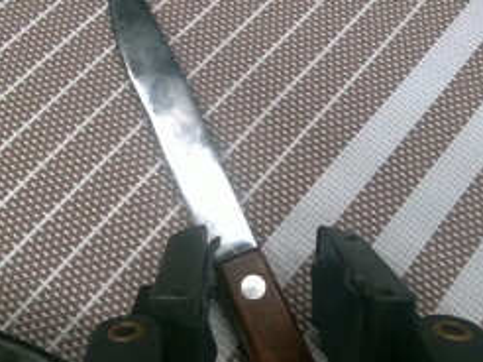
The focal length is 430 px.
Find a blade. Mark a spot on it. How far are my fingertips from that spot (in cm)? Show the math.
Where the fingertips would meet: at (258, 261), depth ≈ 11.2 cm
Blade: at (189, 146), depth ≈ 11.7 cm
Forward = object depth − fingertip depth = 11.7 − 11.2 = 0.5 cm
Right of the fingertips ≈ -1.9 cm
Down from the fingertips ≈ -3.1 cm
Distance = √(forward² + right² + down²) = √(0.5² + (-1.9)² + (-3.1)²) = 3.7 cm
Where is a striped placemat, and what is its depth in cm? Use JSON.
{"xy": [423, 126], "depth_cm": 12.8}
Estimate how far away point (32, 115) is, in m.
0.13
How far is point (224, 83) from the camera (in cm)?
13.0
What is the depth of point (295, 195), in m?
0.12
